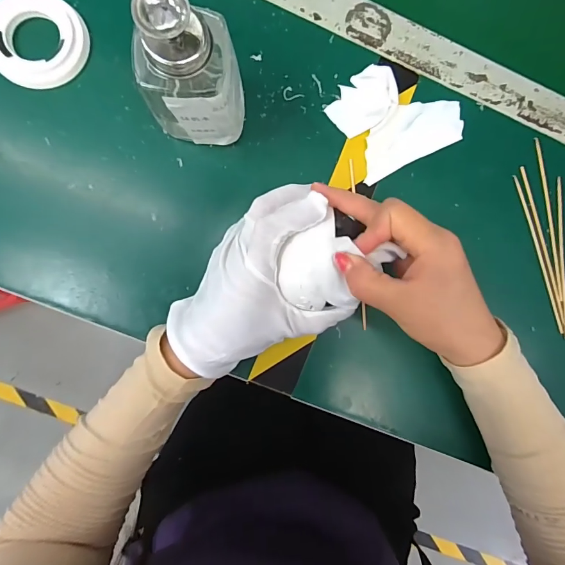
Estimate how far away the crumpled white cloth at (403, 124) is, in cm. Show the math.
Endpoints: (363, 179), (463, 122)
Physical size ≈ 9.8 cm
Size in pixels = √((463 - 363)² + (179 - 122)²) = 115 px
Focal length ≈ 380 px
Depth = focal length · physical size / size in pixels = 380 · 9.8 / 115 = 32.4 cm
